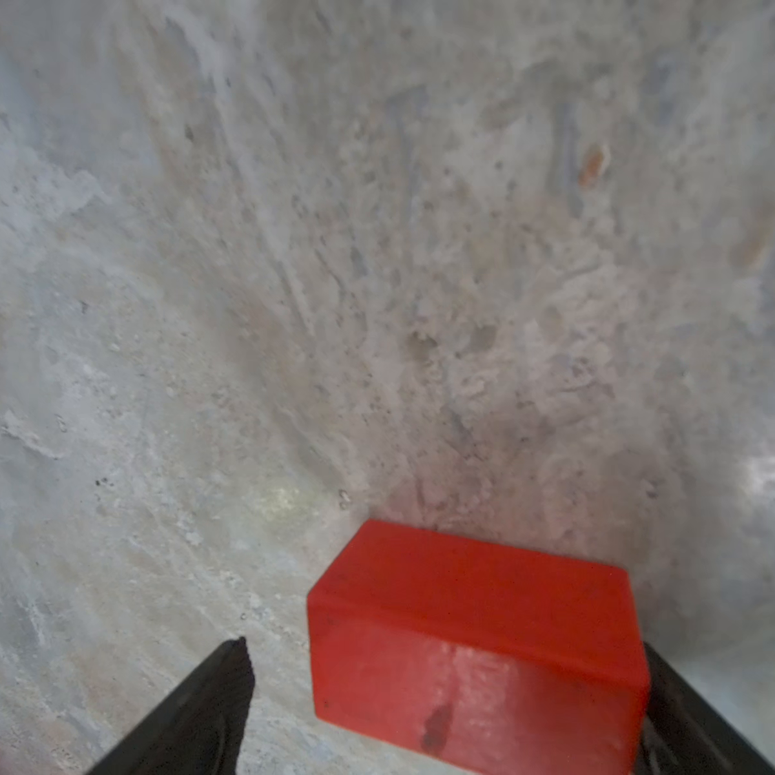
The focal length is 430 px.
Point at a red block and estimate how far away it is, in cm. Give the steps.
Position in the image: (478, 597)
Edge pixels: (308, 623), (648, 690)
Span in pixels = sqrt((648 - 308)**2 + (690 - 623)**2) = 347 px
Physical span ~ 6.2 cm
Depth = focal length * physical span / span in pixels = 430 * 6.2 / 347 = 7.7 cm
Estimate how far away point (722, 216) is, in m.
0.071
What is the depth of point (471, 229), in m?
0.083
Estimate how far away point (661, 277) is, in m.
0.076
